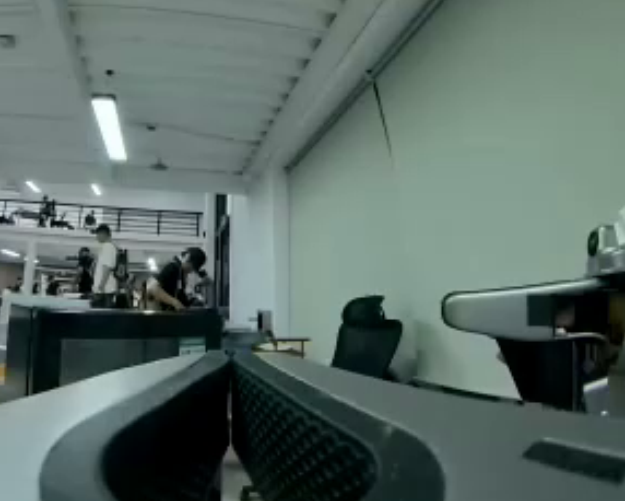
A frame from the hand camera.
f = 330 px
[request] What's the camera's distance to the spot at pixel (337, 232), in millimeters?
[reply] 2676
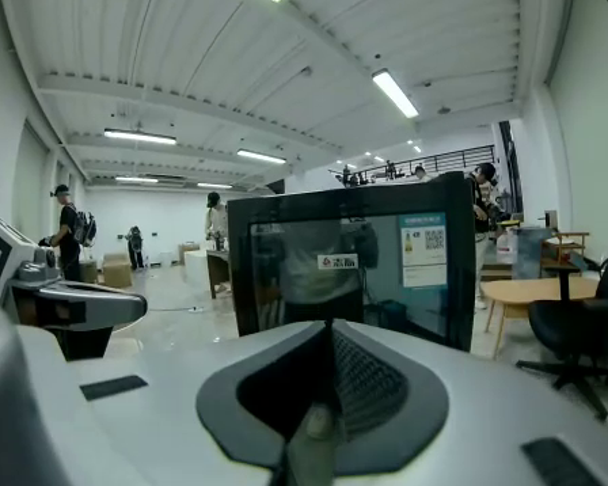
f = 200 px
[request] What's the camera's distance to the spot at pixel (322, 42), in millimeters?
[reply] 1360
